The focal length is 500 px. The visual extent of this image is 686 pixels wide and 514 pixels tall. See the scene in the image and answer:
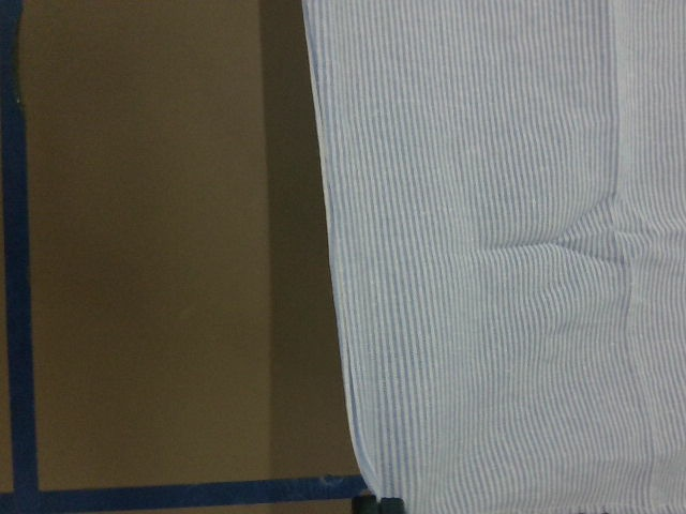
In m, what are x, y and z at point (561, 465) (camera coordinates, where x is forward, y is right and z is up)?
(0.208, 0.091, -0.086)

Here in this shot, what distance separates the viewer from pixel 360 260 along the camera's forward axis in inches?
7.52

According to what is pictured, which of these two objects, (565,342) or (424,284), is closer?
(424,284)

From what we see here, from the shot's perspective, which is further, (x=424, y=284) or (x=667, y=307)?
(x=667, y=307)

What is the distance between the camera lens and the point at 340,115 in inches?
7.85

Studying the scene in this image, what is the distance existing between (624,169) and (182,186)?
19.1 centimetres

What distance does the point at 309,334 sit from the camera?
21.4 cm

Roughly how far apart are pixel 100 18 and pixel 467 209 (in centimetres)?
17.1

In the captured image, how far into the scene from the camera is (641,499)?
22.2 centimetres

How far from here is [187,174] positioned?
0.684ft

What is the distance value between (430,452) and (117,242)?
0.489 ft

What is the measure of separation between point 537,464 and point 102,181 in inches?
8.44

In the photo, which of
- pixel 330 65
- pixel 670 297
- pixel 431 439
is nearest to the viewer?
pixel 431 439

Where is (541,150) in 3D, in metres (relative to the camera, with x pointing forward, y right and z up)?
(0.213, 0.085, 0.047)

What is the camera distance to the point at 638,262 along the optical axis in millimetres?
218

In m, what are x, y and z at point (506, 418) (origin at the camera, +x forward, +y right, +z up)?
(0.207, 0.067, -0.066)

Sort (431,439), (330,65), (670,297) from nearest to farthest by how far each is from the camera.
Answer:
(431,439) < (330,65) < (670,297)

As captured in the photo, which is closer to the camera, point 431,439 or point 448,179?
point 431,439

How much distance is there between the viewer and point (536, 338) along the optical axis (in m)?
0.212

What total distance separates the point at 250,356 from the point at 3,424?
105mm

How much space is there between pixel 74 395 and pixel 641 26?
0.290 meters

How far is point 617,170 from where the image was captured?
218 mm

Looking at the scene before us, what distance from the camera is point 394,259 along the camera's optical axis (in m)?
0.192
